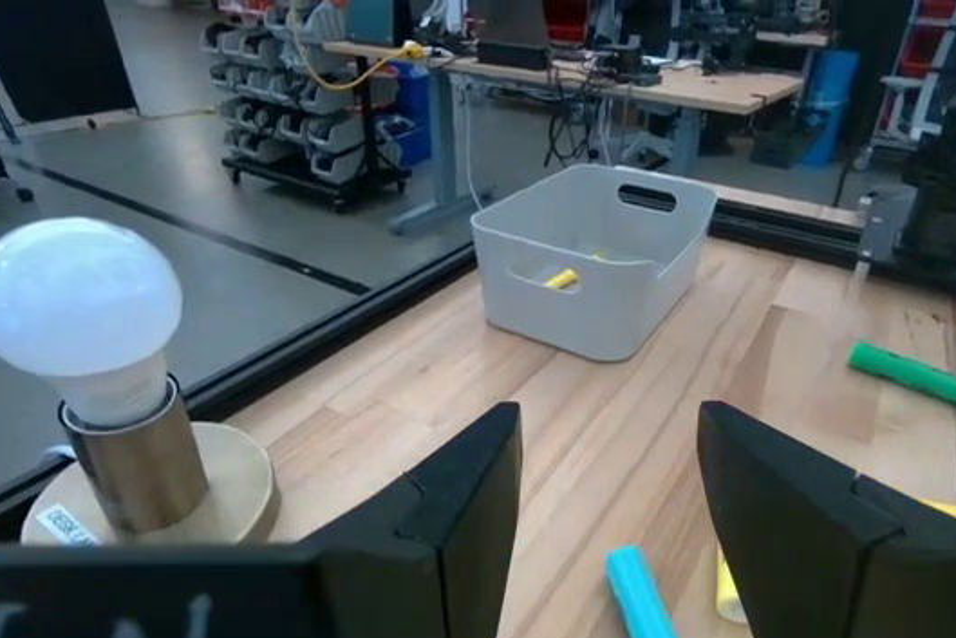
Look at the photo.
In the wrist camera image, what side-to-side and up-down translation aligns the tool tip with the light blue marker at 638,599?
1: left: 0.022 m and down: 0.134 m 2: right: 0.022 m and up: 0.134 m 3: right: 0.022 m and down: 0.134 m 4: left: 0.022 m and up: 0.134 m
3
Going 0.06 m along the direction the fingers point: short of the light blue marker at 638,599 still?
1: Yes 2: No
1
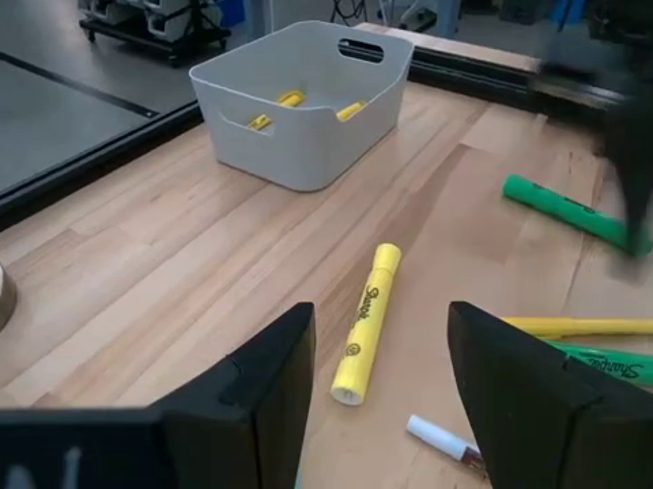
Going 0.09 m along the direction the fingers point: short of the yellow highlighter at 363,323 still?
1: Yes 2: No
1
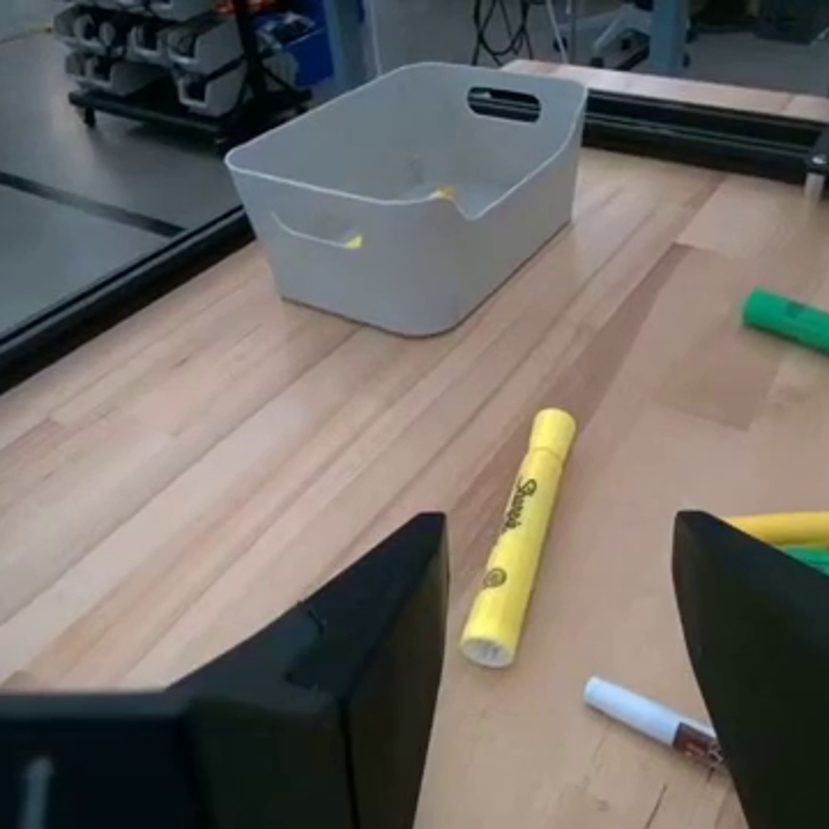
Going 0.058 m along the direction the fingers point: short of the yellow marker at 516,542 still?
1: No 2: Yes
2
